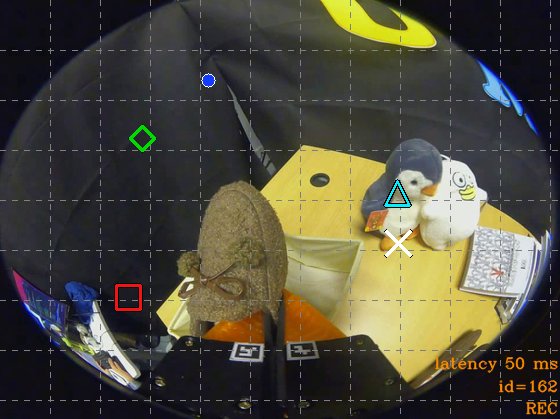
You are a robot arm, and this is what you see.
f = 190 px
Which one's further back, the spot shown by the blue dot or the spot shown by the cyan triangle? The spot shown by the blue dot
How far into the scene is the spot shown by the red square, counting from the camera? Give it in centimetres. 63.7 centimetres
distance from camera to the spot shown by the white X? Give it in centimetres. 34.0 centimetres
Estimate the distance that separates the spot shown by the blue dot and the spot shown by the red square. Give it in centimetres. 120.5 centimetres
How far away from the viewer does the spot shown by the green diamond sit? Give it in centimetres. 51.0 centimetres
